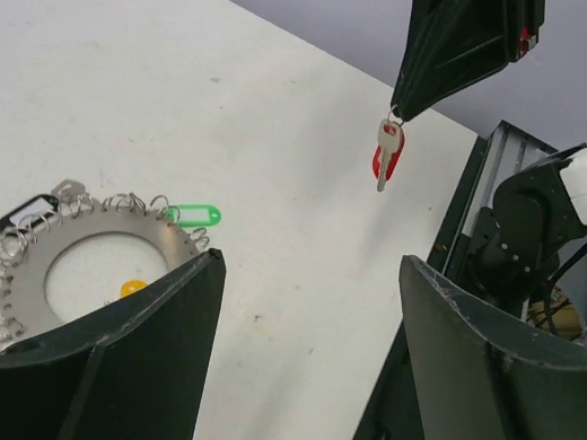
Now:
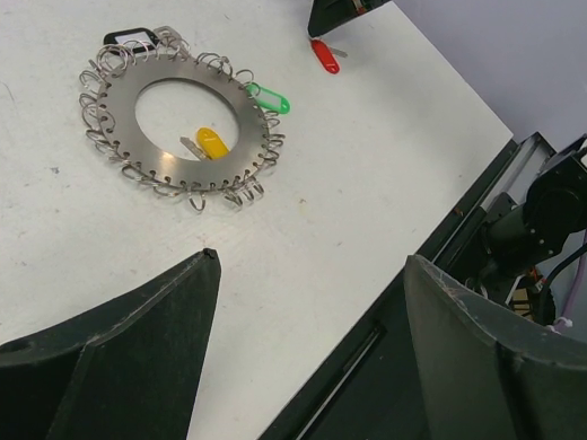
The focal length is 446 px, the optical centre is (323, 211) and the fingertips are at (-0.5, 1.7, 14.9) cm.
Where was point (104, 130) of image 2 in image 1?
[13, 334]
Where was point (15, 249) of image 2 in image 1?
out of view
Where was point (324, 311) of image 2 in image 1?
out of view
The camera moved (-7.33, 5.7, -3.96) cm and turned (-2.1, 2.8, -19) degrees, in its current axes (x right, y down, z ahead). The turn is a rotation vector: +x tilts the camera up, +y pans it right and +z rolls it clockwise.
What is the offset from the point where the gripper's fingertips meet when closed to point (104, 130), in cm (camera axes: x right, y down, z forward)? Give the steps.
Same point in image 1: (13, 334)
Lens distortion: small
With the camera's turn undone = (13, 334) rotated by (2.1, -2.8, 19) degrees = (-40, 207)
Disparity in x = -40 - 104 = -144 px
Pixels from centre = -40 - 323 = -363 px
Depth = (focal length * move right - pixels from centre * move ahead) / disparity = (446 * (-7.33) - (-363) * (-3.96)) / (-144) = (-3269.18 - 1437.48) / (-144) = -4706.66 / (-144) = 32.7 cm
Right of the camera: about -16.3 cm
Down from the camera: about -6.0 cm
From the fingertips = (right, down, depth) - fingertips = (-16.3, -6.0, 32.7) - (-0.5, 1.7, 14.9) = (-15.8, -7.7, 17.8) cm
Would the fingertips close on that exact spot? no
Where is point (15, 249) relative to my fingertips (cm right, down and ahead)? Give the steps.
Same point in image 1: out of view, so can't triangulate
Depth by eye: about 26.0 cm
Right of the camera: about -18.3 cm
Down from the camera: about 2.3 cm
From the fingertips = (right, down, depth) - fingertips = (-18.3, 2.3, 26.0) - (-0.5, 1.7, 14.9) = (-17.8, 0.6, 11.1) cm
Would the fingertips close on that exact spot? no
